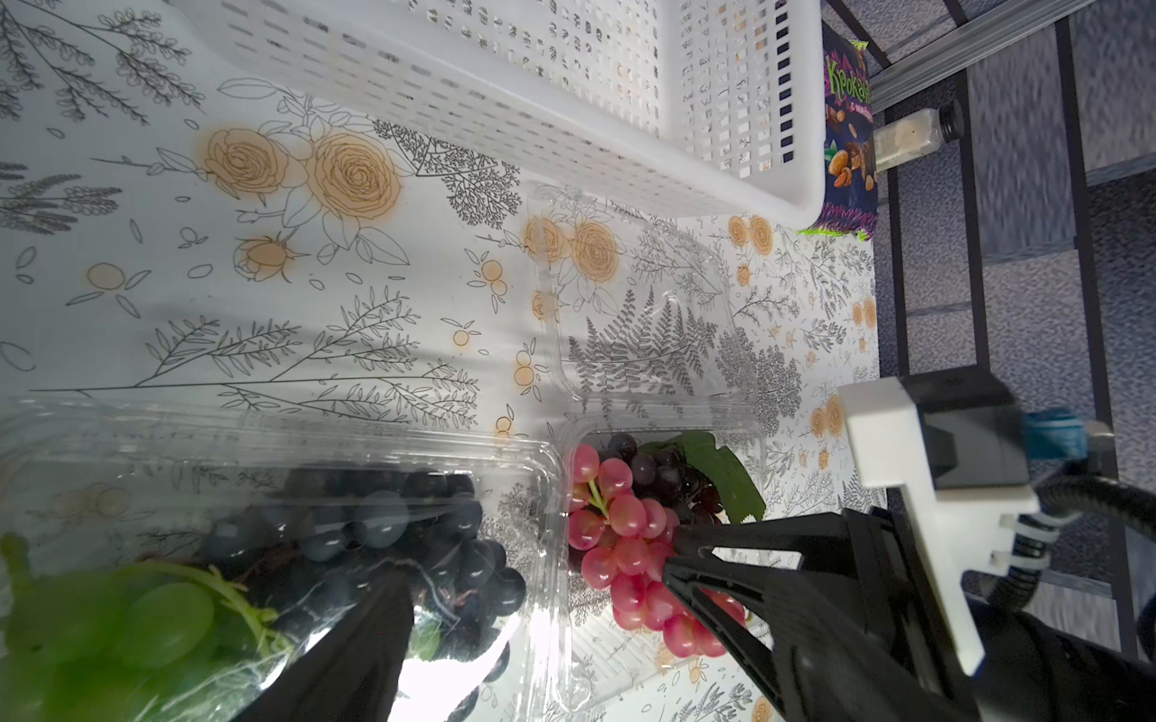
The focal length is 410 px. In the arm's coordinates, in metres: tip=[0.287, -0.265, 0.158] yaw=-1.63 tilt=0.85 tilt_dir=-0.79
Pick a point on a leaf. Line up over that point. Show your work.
Leaf: pixel (250, 88)
Where the gripper would land: (452, 514)
Offset right in the image ≈ -0.079 m
Offset up in the image ≈ 0.171 m
Image right, in the arm's axes = (cos(yaw), sin(yaw)) = (cos(-1.63), sin(-1.63)) = (-0.059, -0.998)
Image up, in the arm's axes = (-sin(yaw), cos(yaw)) = (0.998, -0.059)
Move = offset right × image right + offset up × image up = -0.079 × (-0.059, -0.998) + 0.171 × (0.998, -0.059) = (0.175, 0.069) m
New position = tip + move = (0.287, -0.265) + (0.175, 0.069) = (0.462, -0.196) m
Length of the move = √(0.175² + 0.069²) = 0.188 m
Lined up before the move (within 0.02 m)? 0.188 ≥ 0.02, so no
